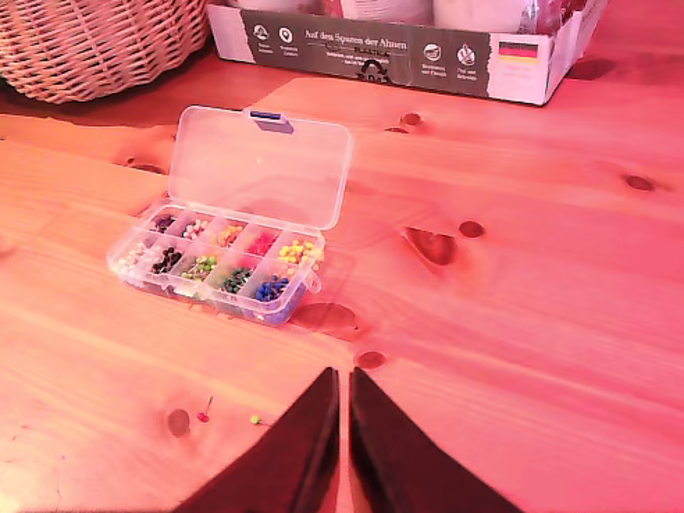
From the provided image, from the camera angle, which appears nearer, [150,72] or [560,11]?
[560,11]

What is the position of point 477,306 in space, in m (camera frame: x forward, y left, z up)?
(0.340, -0.073, -0.027)

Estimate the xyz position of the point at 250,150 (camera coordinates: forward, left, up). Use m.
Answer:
(0.425, 0.062, 0.072)

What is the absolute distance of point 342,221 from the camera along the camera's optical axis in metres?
0.41

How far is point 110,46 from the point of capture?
519mm

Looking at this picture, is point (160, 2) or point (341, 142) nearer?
point (341, 142)

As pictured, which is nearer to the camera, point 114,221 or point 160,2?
point 114,221

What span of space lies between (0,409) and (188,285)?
0.390ft

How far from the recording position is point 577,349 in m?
0.31

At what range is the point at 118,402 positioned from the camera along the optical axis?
33.2cm

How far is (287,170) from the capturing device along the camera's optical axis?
416 mm

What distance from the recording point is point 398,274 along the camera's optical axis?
14.36 inches

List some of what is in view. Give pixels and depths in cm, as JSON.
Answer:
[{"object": "pin", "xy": [202, 417], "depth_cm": 31.6}, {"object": "box", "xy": [228, 256], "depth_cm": 38.0}]

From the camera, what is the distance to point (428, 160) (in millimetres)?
436

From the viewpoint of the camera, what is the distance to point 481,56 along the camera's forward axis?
1.484 feet

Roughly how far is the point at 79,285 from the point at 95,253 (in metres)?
0.03

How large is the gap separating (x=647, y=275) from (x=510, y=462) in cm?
13.3

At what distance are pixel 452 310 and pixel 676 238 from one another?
0.431 ft
